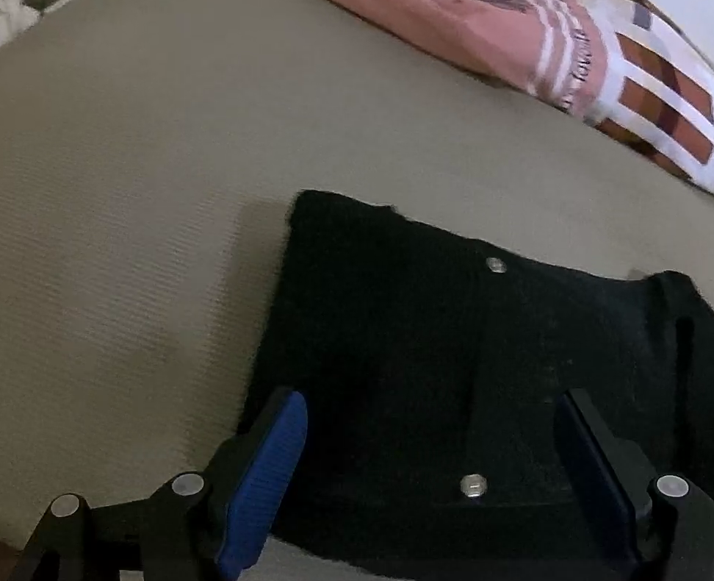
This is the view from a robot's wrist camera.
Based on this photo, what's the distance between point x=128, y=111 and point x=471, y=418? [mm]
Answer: Point x=128, y=111 and point x=471, y=418 are 306mm apart.
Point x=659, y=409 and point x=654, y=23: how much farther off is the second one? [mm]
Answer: Along the optical axis, point x=654, y=23 is offset behind point x=659, y=409 by 208mm.
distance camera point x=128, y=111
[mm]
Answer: Relative to the camera, point x=128, y=111 sits at a depth of 287mm.
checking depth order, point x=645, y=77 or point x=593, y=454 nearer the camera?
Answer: Between point x=645, y=77 and point x=593, y=454, the lens is nearest to point x=593, y=454.
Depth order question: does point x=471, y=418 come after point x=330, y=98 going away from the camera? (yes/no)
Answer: no
